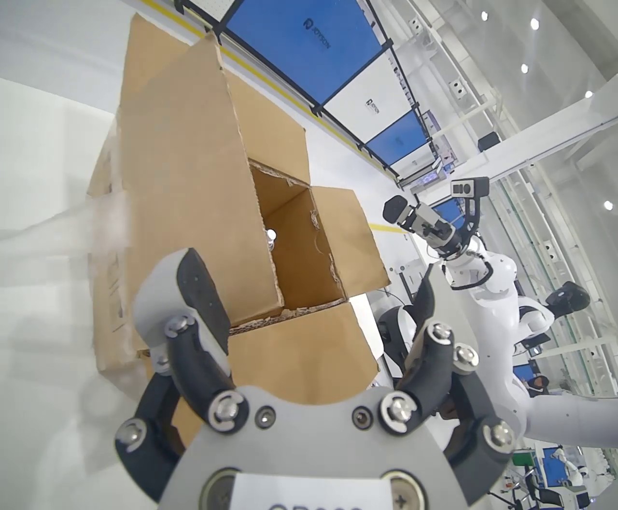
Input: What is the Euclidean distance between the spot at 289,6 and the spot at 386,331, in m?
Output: around 2.78 meters
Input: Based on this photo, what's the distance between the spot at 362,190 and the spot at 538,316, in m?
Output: around 2.41 meters
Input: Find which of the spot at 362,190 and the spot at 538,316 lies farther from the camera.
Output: the spot at 362,190
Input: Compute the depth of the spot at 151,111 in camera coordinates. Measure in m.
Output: around 0.19 meters
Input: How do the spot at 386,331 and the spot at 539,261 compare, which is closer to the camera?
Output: the spot at 386,331
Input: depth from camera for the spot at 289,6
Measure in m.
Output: around 1.74 meters
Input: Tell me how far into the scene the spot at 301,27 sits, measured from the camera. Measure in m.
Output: around 1.92 meters
